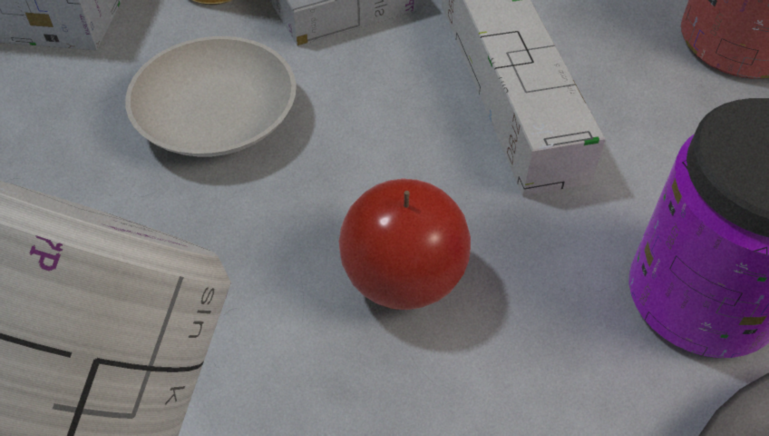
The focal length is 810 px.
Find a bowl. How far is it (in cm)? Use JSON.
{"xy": [210, 95], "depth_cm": 53.5}
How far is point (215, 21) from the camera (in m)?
0.589
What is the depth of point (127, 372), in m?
0.196
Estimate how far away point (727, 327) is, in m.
0.393
